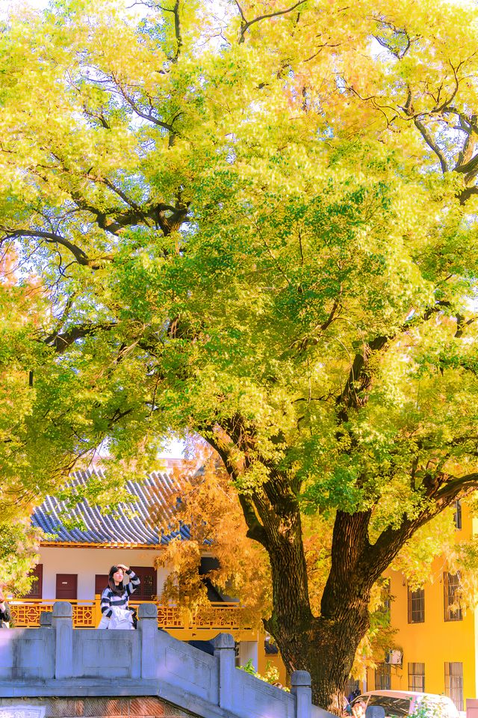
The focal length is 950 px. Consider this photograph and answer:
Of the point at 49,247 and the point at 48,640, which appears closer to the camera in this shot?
the point at 48,640

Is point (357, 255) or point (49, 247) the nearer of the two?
point (357, 255)

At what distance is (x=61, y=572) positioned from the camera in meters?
35.9

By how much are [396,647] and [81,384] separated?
70.0 feet

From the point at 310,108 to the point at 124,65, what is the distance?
3.61 metres

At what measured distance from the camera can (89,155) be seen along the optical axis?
1580cm

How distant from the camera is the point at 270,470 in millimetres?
17781

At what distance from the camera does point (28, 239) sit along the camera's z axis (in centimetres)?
1791

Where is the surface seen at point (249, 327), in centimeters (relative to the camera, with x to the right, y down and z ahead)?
(17, -49, 1480)

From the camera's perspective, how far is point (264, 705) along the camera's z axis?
1427 cm

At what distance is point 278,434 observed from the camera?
17.7m

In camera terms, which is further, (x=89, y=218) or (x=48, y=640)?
(x=89, y=218)

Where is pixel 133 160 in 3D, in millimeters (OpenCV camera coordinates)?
(-1812, -3399, 16281)

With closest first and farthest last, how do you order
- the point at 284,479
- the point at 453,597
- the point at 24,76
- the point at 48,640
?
the point at 48,640, the point at 24,76, the point at 284,479, the point at 453,597

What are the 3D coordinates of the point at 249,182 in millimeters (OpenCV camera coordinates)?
(148, -2586, 13906)

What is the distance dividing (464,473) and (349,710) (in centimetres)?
540

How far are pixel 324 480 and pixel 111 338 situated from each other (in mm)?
4398

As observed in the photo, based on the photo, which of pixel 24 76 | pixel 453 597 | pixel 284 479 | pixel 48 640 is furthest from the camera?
pixel 453 597

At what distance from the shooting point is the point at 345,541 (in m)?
18.6

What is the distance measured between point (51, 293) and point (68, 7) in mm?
5192

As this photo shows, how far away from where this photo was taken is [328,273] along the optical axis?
45.5ft

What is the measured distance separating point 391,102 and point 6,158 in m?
7.28

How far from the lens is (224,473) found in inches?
1118
